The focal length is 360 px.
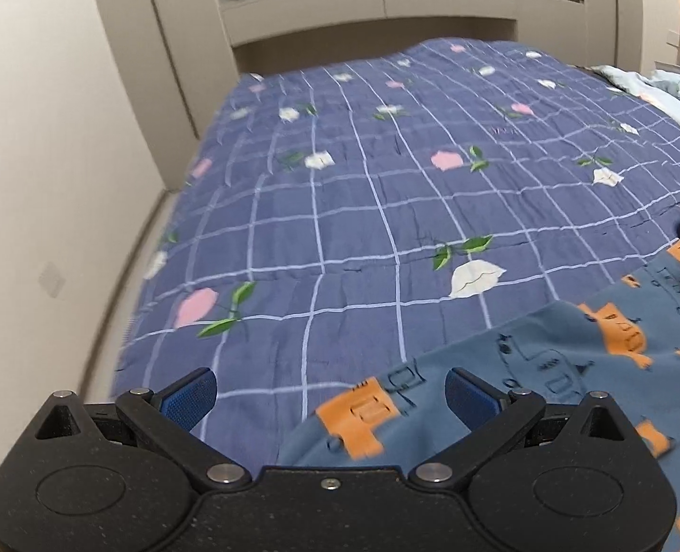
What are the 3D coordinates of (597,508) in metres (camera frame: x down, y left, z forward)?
(0.040, -0.046, 0.040)

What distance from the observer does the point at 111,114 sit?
1262mm

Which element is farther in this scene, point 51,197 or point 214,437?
point 51,197

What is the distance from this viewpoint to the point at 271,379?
0.816ft

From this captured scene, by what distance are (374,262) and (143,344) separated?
23.8 centimetres

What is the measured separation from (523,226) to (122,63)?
183.9 cm

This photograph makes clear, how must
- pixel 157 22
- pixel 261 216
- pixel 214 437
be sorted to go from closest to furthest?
pixel 214 437 < pixel 261 216 < pixel 157 22

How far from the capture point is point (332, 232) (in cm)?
37.1

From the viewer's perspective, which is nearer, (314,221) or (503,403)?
(503,403)

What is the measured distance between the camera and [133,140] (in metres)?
1.451

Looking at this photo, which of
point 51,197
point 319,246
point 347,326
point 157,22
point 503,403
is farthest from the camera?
point 157,22

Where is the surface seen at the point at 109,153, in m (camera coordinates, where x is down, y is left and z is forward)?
(-0.550, 1.009, 1.257)

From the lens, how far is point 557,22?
1.275m

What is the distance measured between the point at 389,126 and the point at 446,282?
371mm

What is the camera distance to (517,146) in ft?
1.549

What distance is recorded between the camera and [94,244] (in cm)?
113.4

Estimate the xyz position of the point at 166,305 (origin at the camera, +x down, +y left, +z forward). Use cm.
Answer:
(3.0, 17.9, 33.6)

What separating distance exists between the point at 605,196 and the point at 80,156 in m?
1.570

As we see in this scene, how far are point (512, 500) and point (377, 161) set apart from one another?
0.470 metres

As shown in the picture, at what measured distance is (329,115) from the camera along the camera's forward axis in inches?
25.31

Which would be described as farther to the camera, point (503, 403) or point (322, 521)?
point (503, 403)

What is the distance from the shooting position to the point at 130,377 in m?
0.280

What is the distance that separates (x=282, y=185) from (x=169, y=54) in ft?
4.734
